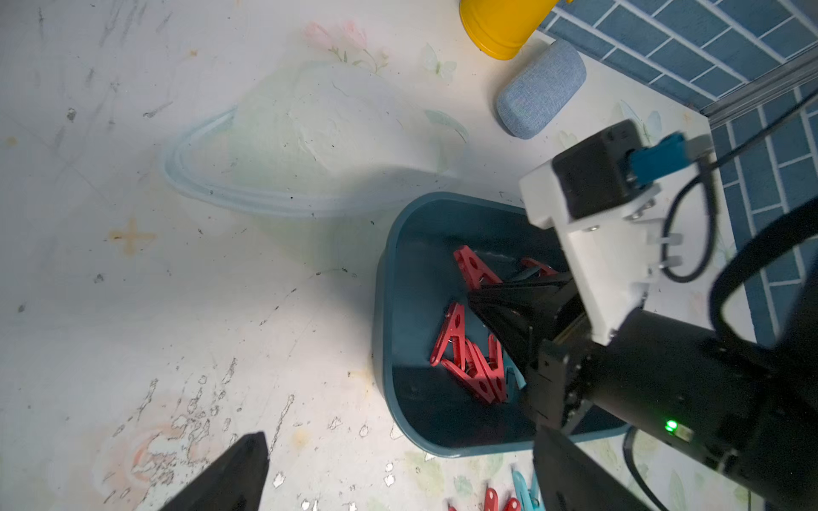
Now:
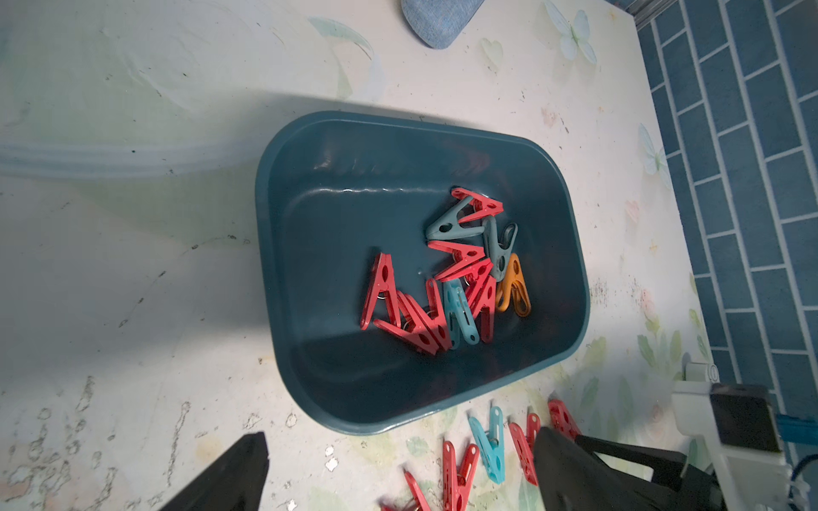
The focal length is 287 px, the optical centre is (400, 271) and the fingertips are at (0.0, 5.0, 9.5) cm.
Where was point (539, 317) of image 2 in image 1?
[590, 395]
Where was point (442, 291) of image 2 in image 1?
[502, 346]
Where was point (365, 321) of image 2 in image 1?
[435, 358]
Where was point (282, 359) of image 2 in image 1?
[387, 372]
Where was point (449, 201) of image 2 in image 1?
[519, 268]
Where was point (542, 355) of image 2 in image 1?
[586, 428]
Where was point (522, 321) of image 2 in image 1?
[572, 392]
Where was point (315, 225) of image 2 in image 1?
[412, 272]
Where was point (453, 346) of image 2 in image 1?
[507, 399]
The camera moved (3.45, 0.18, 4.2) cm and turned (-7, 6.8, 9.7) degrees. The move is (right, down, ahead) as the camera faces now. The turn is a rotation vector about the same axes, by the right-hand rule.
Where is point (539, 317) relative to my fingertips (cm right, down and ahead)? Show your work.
Match in image 1: (590, 395)
Lens distortion: small
Corrected for the turn = (590, 395) rotated by (7, -6.8, -9.7) degrees = (552, 322)
Shift in x = 552 - 539 = 13 px
Pixels from centre = 552 - 400 = 152 px
Depth = (focal length * move right - pixels from centre * move ahead) / shift = (287 * 3.45 - 152 * 4.2) / 13 = (990.15 - 638.4) / 13 = 351.75 / 13 = 27.1 cm
Right of the camera ~ 13.1 cm
Down from the camera ~ 4.1 cm
Offset = (right, down, depth) - fingertips = (13.1, 4.1, 27.1) - (0.0, 5.0, 9.5) = (13.1, -0.9, 17.6) cm
Between the fingers? no
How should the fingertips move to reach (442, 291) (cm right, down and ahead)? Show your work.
Match in image 1: (502, 346)
Lens distortion: small
Corrected for the turn = (502, 346) rotated by (7, -6.8, -9.7) degrees = (471, 293)
Shift in x = 471 - 442 = 29 px
Pixels from centre = 471 - 400 = 71 px
Depth = (focal length * move right - pixels from centre * move ahead) / shift = (287 * 3.45 - 71 * 4.2) / 29 = (990.15 - 298.2) / 29 = 691.95 / 29 = 23.9 cm
Right of the camera = (x - centre x) * depth / focal length = (442 - 400) * 23.9 / 287 = 3.5 cm
Down from the camera = (y - centre y) * depth / focal length = (291 - 271) * 23.9 / 287 = 1.7 cm
Offset = (right, down, depth) - fingertips = (3.5, 1.7, 23.9) - (0.0, 5.0, 9.5) = (3.5, -3.3, 14.4) cm
Between the fingers? no
